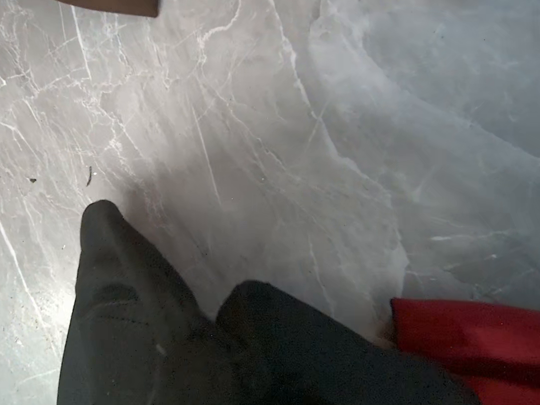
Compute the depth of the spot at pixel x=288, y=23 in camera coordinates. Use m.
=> It's 0.219 m away.
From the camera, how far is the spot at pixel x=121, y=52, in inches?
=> Roughly 8.4 in from the viewpoint.
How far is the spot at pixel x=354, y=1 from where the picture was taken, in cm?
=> Depth: 22.1 cm.
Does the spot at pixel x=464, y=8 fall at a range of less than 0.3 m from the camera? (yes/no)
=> yes
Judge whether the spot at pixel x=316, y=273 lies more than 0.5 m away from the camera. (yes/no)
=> no
